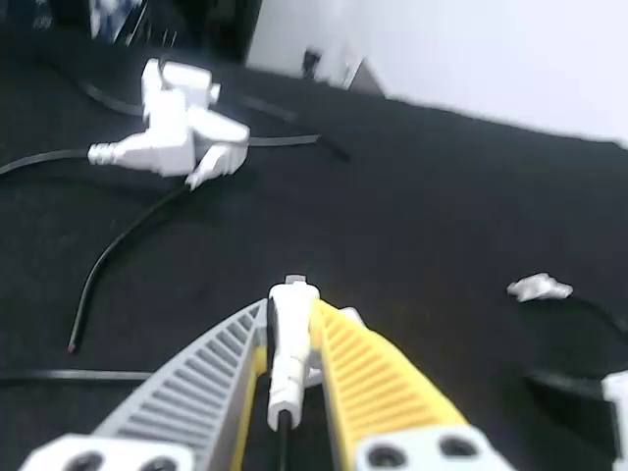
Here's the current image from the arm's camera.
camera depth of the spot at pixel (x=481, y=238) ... 37 centimetres
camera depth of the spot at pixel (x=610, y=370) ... 32 centimetres
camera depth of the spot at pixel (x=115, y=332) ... 22 centimetres
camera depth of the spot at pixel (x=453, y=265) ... 34 centimetres
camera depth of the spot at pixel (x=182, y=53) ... 41 centimetres
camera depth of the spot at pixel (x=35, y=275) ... 23 centimetres
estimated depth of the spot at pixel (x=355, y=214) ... 34 centimetres
